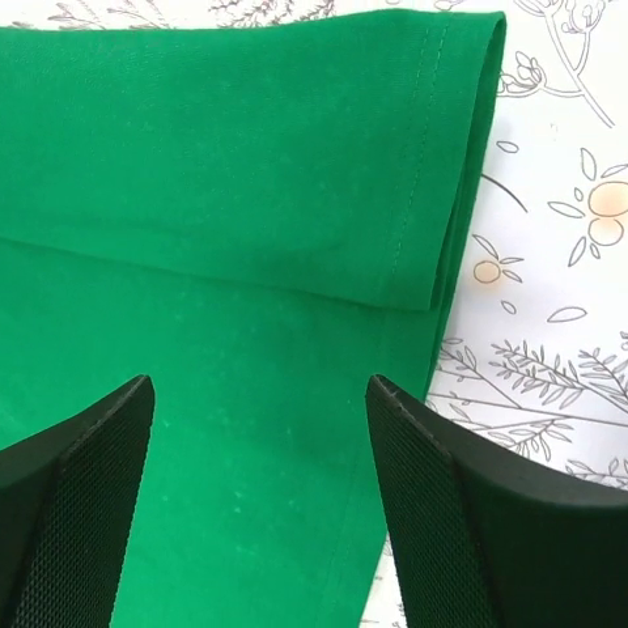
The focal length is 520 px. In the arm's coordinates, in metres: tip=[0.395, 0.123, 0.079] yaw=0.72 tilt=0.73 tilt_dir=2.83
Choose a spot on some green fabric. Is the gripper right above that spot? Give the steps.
Green fabric: pixel (224, 215)
Spot straight below the gripper: (329, 329)
Gap right in the image: about -0.045 m
Gap up in the image: about 0.045 m
Image right, in the arm's axes = (cos(yaw), sin(yaw)) = (cos(0.72), sin(0.72)) = (0.752, 0.659)
Image up, in the arm's axes = (-sin(yaw), cos(yaw)) = (-0.659, 0.752)
Move = gap right * image right + gap up * image up = -0.045 * (0.752, 0.659) + 0.045 * (-0.659, 0.752) = (-0.063, 0.004) m
Target = tip + move = (0.395, 0.123) + (-0.063, 0.004) = (0.332, 0.127) m
Distance to move = sqrt((-0.063)^2 + 0.004^2) = 0.063 m
Lined up (within 0.02 m)? 0.063 >= 0.02, so no
